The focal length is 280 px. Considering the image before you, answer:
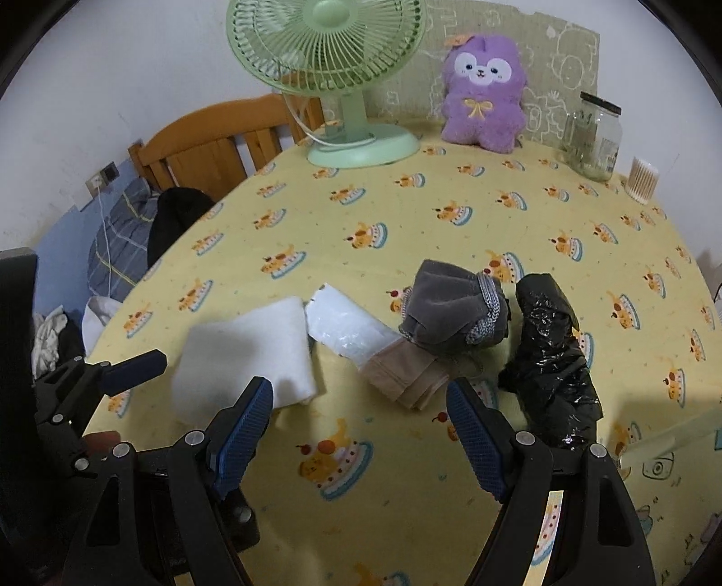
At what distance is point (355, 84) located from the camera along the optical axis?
240mm

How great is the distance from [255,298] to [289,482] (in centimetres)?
13.7

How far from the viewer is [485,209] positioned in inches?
9.53

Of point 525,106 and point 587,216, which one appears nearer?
point 587,216

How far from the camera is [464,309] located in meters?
0.131

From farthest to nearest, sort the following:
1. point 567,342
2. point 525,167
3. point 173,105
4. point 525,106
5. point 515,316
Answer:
point 173,105, point 525,106, point 525,167, point 515,316, point 567,342

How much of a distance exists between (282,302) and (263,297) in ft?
0.129

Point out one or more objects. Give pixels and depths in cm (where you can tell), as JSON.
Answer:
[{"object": "clear plastic packet", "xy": [347, 327]}, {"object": "purple plush toy", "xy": [483, 90], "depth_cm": 27.9}, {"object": "glass jar", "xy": [593, 135]}, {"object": "folded white cloth", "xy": [246, 349], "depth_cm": 15.1}, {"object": "crumpled black plastic bag", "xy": [553, 360], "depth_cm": 11.4}, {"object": "rolled grey garment", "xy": [455, 311], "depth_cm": 13.2}]

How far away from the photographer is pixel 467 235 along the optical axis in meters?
0.220

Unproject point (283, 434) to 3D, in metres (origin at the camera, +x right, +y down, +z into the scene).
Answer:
(-0.041, 0.069, 0.138)

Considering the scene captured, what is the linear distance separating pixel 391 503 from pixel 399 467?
0.064 ft

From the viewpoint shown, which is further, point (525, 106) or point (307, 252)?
point (525, 106)

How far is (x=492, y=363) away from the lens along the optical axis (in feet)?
0.481

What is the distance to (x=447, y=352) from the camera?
142 millimetres

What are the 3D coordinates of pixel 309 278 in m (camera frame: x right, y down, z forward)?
(-0.038, -0.023, 0.211)

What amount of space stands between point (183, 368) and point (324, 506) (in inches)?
4.46

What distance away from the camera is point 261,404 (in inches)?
3.96

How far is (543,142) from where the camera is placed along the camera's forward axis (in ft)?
1.189
